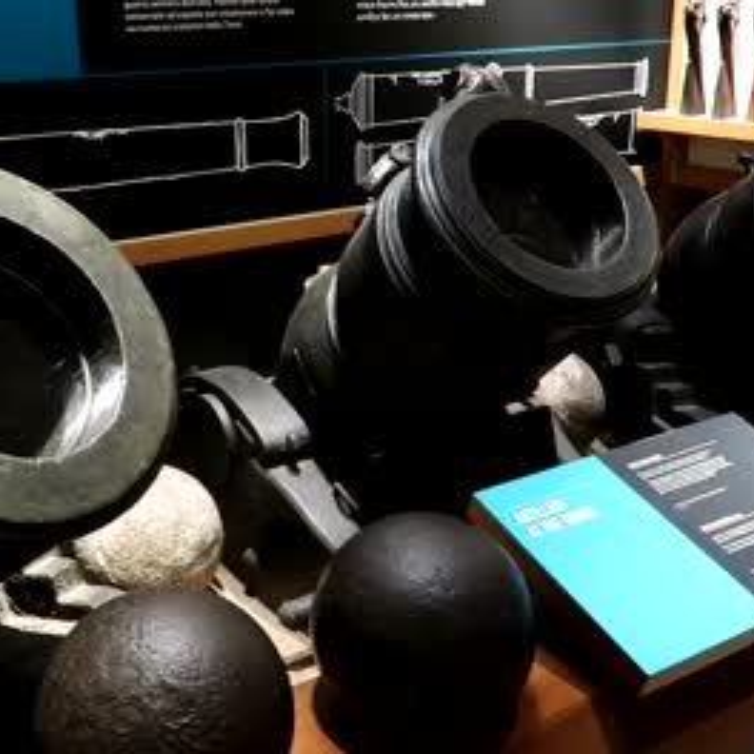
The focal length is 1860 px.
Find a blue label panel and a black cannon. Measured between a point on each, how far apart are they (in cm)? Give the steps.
Blue label panel: pixel (624, 564), depth: about 206.2 cm
Black cannon: pixel (424, 338), depth: about 209.3 cm
Offset in the image plane: about 33.4 cm
Depth offset = 209.3 - 206.2 = 3.1 cm
Total distance = sqrt(offset in the image plane^2 + depth offset^2) = sqrt(33.4^2 + 3.1^2) = 33.5 cm
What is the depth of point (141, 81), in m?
2.507
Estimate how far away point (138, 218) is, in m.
2.572
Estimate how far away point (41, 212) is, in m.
1.791
